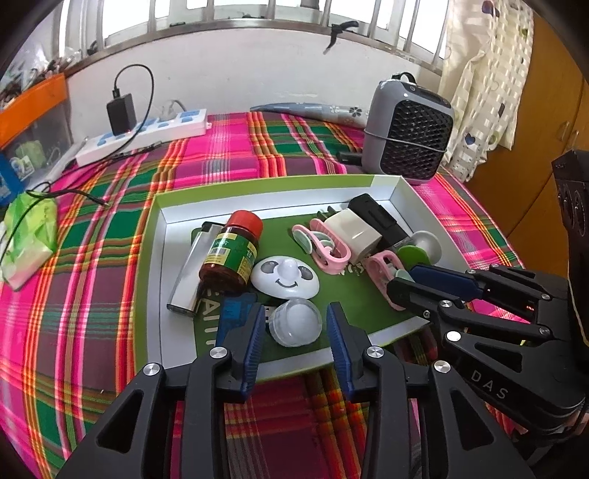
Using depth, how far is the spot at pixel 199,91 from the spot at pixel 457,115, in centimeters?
They're about 65.9 cm apart.
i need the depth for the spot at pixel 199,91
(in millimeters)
It's roughly 408 mm from the lens.
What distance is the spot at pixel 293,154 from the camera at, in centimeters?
It's about 27.4 cm away.
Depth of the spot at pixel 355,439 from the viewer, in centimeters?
About 9.9 cm from the camera.
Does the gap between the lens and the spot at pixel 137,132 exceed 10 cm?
yes
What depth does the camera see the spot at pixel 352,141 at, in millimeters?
Close to 339 mm.
